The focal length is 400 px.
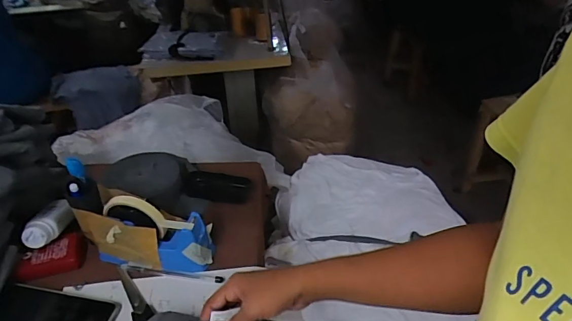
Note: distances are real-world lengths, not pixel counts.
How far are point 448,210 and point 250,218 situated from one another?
0.464 metres

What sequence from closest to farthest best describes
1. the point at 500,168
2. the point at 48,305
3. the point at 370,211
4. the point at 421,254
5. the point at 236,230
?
the point at 421,254 < the point at 48,305 < the point at 236,230 < the point at 370,211 < the point at 500,168

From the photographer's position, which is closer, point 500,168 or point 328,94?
point 328,94

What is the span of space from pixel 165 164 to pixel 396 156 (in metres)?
1.731

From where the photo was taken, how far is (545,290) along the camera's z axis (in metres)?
0.180

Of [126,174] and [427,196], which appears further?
[427,196]

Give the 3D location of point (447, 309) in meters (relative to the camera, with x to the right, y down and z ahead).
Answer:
(0.160, 0.148, 0.400)

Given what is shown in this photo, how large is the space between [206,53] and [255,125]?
39.3cm

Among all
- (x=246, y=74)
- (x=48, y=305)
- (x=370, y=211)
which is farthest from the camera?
(x=246, y=74)

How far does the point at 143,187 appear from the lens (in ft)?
2.089

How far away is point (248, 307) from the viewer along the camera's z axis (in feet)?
1.400

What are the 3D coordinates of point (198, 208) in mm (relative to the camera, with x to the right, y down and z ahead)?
(-143, 79, 654)

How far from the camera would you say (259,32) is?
150.0 cm

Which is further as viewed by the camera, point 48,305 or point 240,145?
point 240,145

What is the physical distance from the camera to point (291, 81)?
135.2 centimetres

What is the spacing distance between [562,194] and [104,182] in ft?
2.159

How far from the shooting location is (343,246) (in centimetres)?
74.7

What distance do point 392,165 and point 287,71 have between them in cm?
61.5

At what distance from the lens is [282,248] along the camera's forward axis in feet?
2.420

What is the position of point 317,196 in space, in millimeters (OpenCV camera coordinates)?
(66, 75, 843)

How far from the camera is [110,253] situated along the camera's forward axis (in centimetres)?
56.7

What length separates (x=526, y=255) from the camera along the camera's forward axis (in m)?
0.194

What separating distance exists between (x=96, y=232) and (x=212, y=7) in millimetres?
1187
